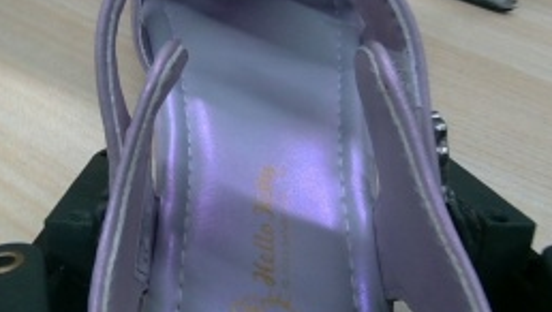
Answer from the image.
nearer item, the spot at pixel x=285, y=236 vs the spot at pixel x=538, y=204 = the spot at pixel x=285, y=236
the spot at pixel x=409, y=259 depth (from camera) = 0.080 m
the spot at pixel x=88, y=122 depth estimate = 0.131 m
